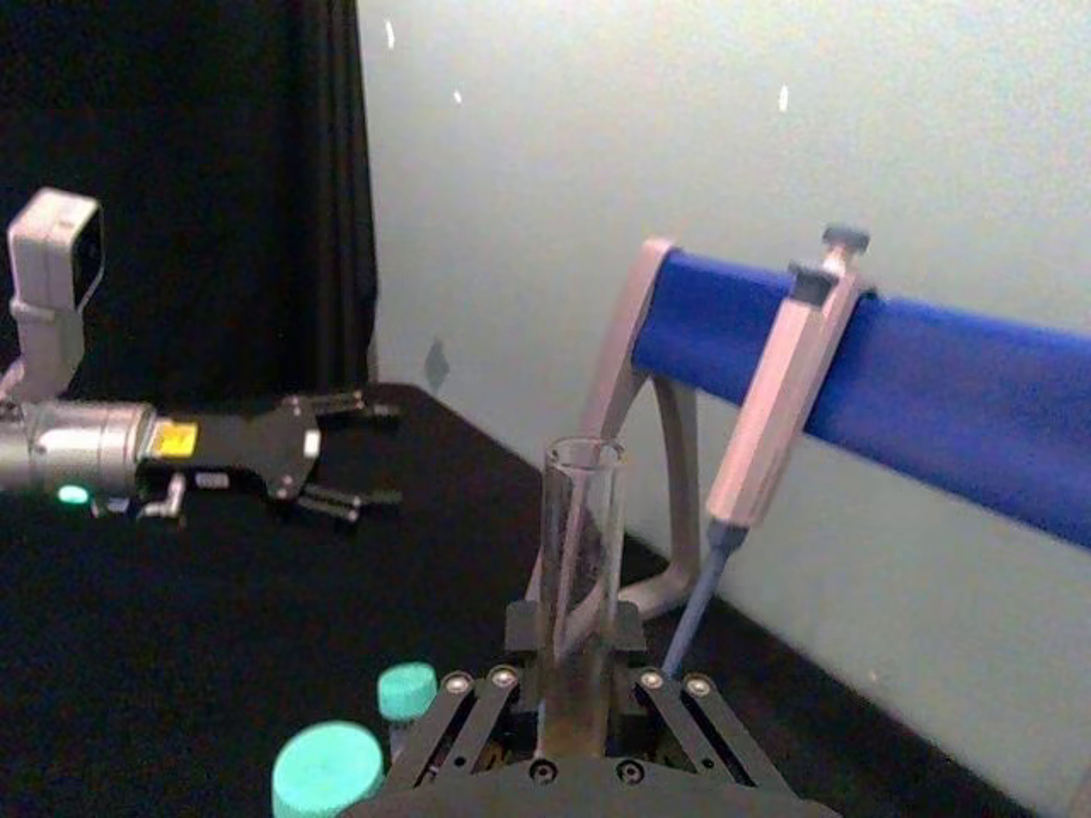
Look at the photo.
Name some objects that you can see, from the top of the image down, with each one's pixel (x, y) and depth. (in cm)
1. black curtain: [222, 144]; 87.6 cm
2. bottle with teal cap: [404, 692]; 24.6 cm
3. bottle with teal cap: [324, 769]; 21.3 cm

